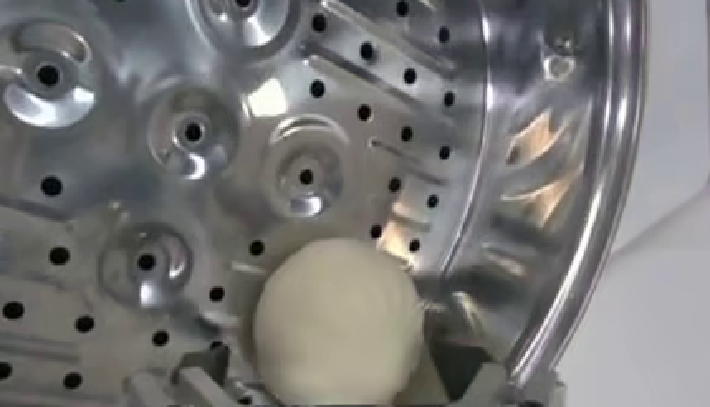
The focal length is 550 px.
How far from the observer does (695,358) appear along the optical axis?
476 millimetres

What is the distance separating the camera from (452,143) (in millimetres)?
259

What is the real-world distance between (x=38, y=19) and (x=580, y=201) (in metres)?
0.208

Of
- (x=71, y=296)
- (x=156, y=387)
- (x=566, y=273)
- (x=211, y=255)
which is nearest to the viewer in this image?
(x=156, y=387)

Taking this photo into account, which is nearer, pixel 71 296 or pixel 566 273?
pixel 71 296

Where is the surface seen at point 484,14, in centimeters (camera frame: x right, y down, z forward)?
(5.5, -8.1, 24.4)

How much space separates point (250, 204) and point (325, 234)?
3.7 cm

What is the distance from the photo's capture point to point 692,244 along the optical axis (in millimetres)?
605

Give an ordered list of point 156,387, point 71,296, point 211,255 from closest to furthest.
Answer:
point 156,387, point 71,296, point 211,255

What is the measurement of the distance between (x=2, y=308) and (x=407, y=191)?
17.1 cm

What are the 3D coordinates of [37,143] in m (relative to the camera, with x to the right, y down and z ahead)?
(-0.106, -0.020, 0.173)

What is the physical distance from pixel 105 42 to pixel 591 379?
0.468 m

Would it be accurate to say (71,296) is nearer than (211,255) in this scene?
Yes

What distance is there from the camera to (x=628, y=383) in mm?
470

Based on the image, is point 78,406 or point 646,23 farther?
point 78,406

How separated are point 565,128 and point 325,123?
9.8cm

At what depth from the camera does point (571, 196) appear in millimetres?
231

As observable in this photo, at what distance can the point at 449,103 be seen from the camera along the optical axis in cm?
25.8

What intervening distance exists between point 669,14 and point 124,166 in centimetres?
56.0

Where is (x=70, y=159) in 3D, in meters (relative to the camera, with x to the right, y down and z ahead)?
(-0.098, -0.015, 0.180)

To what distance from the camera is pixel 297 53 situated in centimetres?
21.6

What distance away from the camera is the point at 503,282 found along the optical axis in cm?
26.0

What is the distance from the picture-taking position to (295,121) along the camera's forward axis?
221 millimetres
